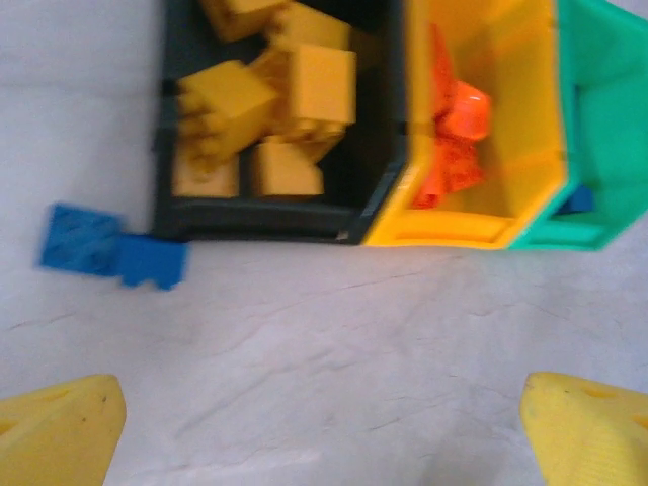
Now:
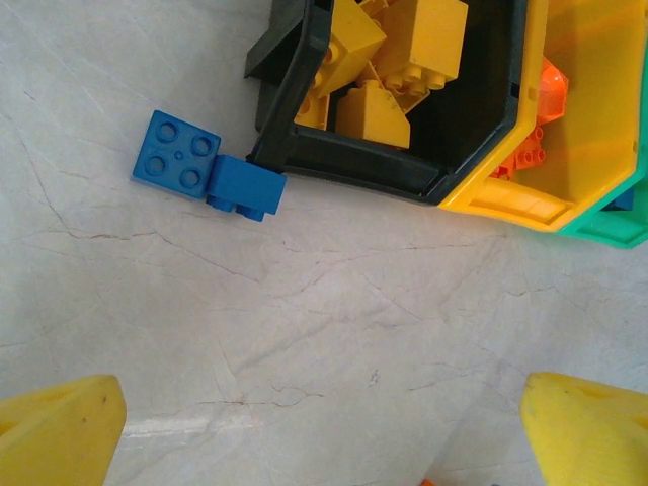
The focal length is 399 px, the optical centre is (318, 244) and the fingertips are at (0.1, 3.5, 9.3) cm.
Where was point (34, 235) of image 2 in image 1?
out of view
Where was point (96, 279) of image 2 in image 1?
[21, 367]
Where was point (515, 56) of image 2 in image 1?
[395, 97]
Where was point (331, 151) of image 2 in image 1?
[231, 213]
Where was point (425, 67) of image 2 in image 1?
[314, 118]
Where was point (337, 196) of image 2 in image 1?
[262, 250]
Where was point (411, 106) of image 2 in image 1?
[320, 153]
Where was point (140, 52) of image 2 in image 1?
[44, 146]
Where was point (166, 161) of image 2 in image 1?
[73, 247]
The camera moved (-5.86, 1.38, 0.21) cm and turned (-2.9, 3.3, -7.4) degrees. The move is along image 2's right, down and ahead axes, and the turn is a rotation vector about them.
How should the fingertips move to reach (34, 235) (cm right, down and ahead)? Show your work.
In image 1: out of view, so can't triangulate
Depth ≈ 16.9 cm
Right of the camera ≈ -12.2 cm
Down from the camera ≈ -0.4 cm
From the fingertips = (right, down, depth) − fingertips = (-12.2, -0.4, 16.9) − (0.1, 3.5, 9.3) = (-12.3, -3.9, 7.6) cm
Is that point where the fingertips would close? no
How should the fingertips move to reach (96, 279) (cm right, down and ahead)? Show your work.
In image 1: (21, 367)
Lens distortion: small
Corrected for the turn = (21, 367) rotated by (2.9, -3.3, 7.4) degrees = (-25, 309)
Shift in x = -25 − 96 = -121 px
Pixels from centre = -25 − 318 = -343 px
Depth = (focal length × move right − pixels from centre × move ahead) ÷ shift = (399 × (-5.86) − (-343) × 0.21) ÷ (-121) = (-2338.14 − (-72.03)) ÷ (-121) = -2266.11 ÷ (-121) = 18.7 cm
Right of the camera = (x − centre x) × depth ÷ focal length = (96 − 318) × 18.7 ÷ 399 = -10.4 cm
Down from the camera = (y − centre y) × depth ÷ focal length = (279 − 244) × 18.7 ÷ 399 = 1.6 cm
From the fingertips = (right, down, depth) − fingertips = (-10.4, 1.6, 18.7) − (0.1, 3.5, 9.3) = (-10.5, -1.9, 9.4) cm
Is that point where the fingertips would close? no
